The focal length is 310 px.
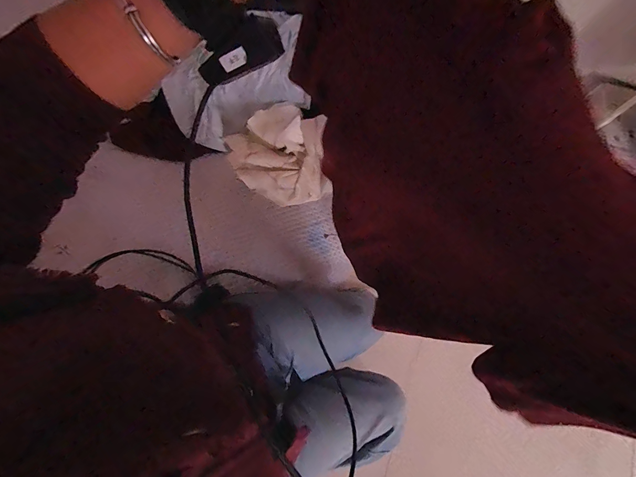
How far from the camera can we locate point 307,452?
509 millimetres

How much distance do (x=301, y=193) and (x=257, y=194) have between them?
0.342ft

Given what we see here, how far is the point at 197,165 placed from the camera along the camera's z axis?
0.707 meters

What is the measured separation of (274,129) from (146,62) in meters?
0.392

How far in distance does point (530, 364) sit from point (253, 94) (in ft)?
2.180

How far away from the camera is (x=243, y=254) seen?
2.172ft

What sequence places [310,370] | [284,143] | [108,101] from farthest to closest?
1. [284,143]
2. [310,370]
3. [108,101]

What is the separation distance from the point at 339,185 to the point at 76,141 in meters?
0.395

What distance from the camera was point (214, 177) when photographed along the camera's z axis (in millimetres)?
699

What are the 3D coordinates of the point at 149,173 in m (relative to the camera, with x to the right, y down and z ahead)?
(-0.357, -0.137, 0.660)

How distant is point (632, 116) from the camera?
1.167 meters

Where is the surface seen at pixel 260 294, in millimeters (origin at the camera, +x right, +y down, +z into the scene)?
(-109, 106, 588)

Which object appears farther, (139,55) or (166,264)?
(166,264)

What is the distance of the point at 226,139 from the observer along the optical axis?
2.294ft

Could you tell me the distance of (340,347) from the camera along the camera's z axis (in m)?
0.586

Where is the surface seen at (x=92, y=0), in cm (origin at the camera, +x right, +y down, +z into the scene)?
(-15.7, -16.5, 21.7)

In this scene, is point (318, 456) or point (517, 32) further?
point (318, 456)

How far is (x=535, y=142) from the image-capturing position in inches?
8.80

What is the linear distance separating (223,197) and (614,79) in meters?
1.436

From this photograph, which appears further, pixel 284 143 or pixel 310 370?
pixel 284 143

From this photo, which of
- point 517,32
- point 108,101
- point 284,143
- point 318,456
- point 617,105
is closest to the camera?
point 517,32

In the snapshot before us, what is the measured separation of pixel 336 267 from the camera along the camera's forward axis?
0.694m

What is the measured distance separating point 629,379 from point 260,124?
2.080 feet
